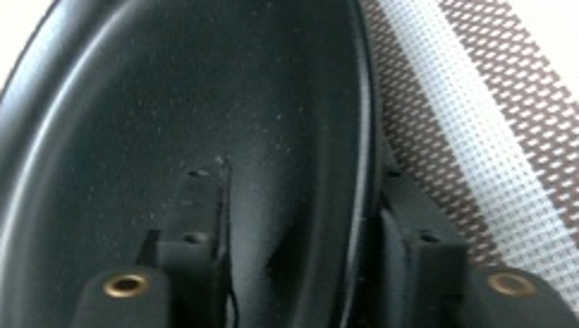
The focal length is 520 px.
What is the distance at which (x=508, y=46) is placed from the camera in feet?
0.35

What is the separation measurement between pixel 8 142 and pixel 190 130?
11.6 cm

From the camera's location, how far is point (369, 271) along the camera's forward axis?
80 mm

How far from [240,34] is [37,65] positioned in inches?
5.03

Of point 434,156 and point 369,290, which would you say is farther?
point 434,156

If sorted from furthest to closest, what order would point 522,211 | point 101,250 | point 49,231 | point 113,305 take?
point 49,231 > point 101,250 > point 522,211 > point 113,305

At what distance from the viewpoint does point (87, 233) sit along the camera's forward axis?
18.6 cm

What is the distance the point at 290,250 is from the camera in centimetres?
9.5

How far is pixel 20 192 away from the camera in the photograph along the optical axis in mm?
221

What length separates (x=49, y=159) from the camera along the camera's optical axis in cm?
21.9

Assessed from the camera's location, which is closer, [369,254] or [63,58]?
[369,254]

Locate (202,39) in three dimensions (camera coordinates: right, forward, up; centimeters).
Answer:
(-2.8, 16.5, 4.0)

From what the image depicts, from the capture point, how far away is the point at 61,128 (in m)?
0.22

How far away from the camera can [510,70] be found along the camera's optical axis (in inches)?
4.10

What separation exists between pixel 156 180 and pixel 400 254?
11.2 cm

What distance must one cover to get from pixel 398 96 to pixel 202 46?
0.07 metres

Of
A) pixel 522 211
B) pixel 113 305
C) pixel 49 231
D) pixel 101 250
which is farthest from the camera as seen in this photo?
pixel 49 231

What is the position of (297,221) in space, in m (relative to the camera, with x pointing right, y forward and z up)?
(0.001, 0.095, -0.010)

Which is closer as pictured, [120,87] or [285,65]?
[285,65]

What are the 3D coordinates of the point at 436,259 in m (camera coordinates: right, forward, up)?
(0.018, 0.068, -0.012)

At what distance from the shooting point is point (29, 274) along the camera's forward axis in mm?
203

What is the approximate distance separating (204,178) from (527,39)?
67 mm
